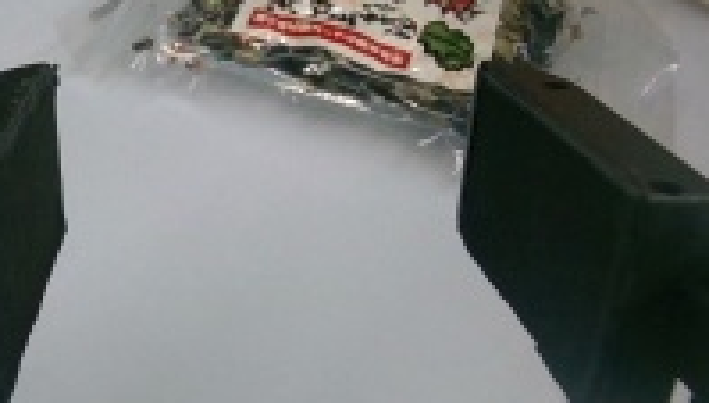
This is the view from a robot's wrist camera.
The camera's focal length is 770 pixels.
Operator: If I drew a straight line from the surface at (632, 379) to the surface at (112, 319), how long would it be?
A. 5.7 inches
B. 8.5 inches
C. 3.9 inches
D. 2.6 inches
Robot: B
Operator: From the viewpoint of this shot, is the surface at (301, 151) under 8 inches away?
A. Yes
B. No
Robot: B
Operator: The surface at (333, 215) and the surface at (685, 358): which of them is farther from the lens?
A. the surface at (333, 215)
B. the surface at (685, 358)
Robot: A
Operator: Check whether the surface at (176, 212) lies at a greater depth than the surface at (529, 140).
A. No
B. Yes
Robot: B
